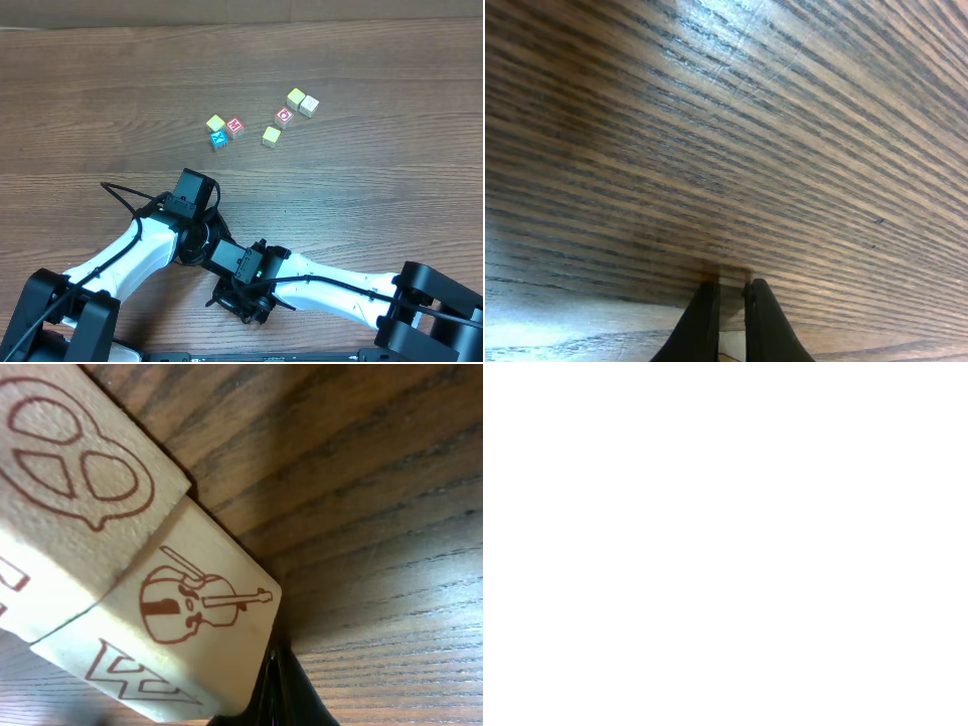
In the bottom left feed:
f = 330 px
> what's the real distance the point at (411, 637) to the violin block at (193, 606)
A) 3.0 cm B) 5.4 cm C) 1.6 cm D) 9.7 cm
B
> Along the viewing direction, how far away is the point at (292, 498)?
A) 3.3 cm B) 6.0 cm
B
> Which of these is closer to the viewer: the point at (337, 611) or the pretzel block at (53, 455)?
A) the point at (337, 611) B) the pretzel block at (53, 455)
B
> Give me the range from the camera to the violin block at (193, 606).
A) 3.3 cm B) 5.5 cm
B
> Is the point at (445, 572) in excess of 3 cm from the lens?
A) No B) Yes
B
